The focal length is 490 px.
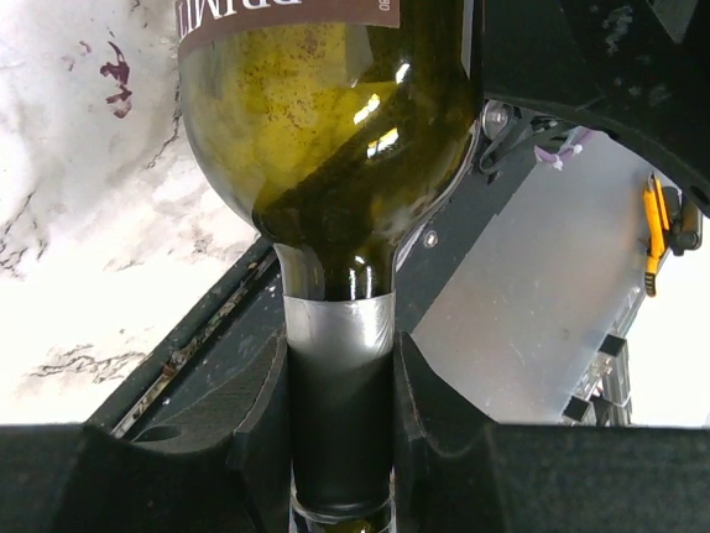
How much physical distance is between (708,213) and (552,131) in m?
0.289

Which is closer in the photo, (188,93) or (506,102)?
(188,93)

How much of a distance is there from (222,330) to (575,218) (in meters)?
0.401

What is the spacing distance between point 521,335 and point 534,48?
384 millimetres

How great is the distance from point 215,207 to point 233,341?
0.071m

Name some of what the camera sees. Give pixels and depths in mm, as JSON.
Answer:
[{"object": "bottle", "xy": [328, 137], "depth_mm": 96}]

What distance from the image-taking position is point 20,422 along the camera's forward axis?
189 millimetres

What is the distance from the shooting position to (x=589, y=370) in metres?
0.679

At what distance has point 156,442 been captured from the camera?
6.8cm

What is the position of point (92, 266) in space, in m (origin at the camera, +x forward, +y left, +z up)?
(0.192, 0.103, 0.000)

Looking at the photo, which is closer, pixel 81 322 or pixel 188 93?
pixel 188 93

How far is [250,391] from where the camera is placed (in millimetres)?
95

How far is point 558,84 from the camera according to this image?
14.2 cm

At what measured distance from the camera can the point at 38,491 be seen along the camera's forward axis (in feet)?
0.106

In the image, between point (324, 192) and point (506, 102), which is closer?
point (324, 192)

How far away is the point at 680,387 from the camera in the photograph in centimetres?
118.0

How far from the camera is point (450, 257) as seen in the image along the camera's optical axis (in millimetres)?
358

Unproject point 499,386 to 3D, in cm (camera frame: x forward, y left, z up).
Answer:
(48.3, -14.6, -12.1)
